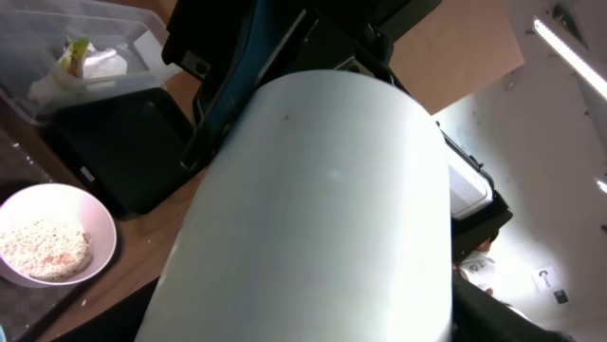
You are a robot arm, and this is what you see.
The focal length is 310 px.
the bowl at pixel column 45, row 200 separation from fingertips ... 399 millimeters
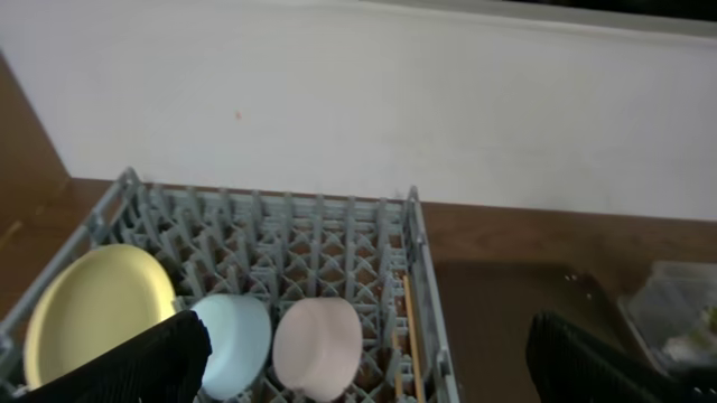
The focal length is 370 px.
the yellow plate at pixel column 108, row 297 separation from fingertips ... 409 millimeters
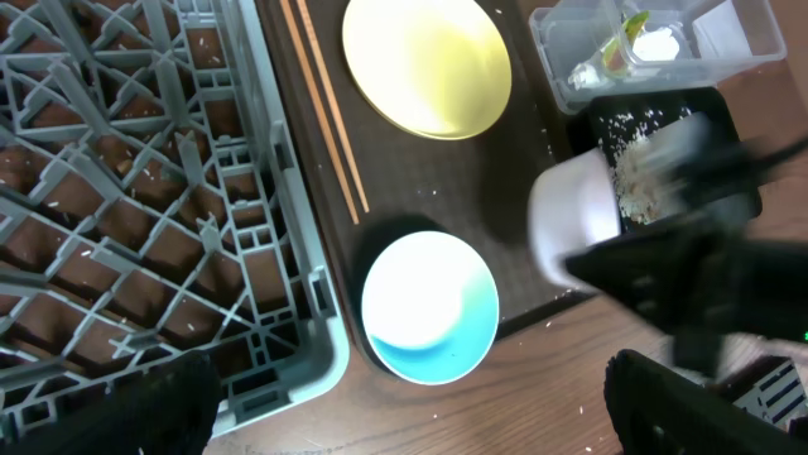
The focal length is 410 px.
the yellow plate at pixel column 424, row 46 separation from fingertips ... 400 millimeters
